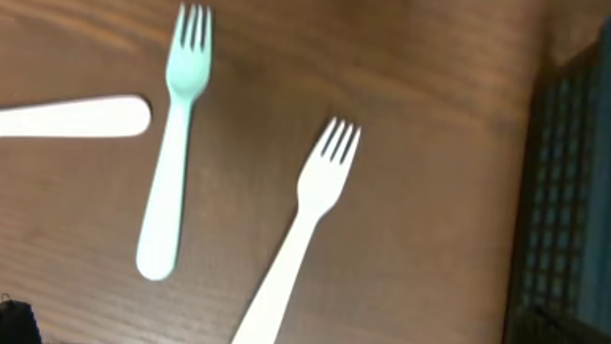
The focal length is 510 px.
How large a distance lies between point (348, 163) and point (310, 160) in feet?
0.07

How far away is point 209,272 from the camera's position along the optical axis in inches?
11.73

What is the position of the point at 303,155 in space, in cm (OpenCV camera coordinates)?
(-0.2, -1.0, 31.1)

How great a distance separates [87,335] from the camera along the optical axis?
28.7cm

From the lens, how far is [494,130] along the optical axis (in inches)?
12.86

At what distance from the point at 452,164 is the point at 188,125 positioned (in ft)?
0.53

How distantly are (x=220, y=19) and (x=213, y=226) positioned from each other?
0.13 m

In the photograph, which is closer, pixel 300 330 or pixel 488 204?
pixel 300 330

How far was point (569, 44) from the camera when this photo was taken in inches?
13.29

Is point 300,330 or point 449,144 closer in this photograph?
point 300,330

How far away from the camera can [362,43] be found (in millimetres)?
321

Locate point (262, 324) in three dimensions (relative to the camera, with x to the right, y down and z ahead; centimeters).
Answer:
(-2.5, 8.7, 29.8)

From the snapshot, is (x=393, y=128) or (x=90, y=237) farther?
(x=393, y=128)

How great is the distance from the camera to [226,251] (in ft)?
0.98

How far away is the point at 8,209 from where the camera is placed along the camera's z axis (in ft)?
0.94

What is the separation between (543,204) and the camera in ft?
0.96

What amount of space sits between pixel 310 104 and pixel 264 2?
0.234 ft

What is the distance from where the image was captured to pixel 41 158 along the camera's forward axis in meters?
0.29

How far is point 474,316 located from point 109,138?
9.50 inches

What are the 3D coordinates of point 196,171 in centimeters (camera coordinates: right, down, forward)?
(-6.5, -0.1, 30.2)

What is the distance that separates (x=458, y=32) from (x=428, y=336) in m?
0.19
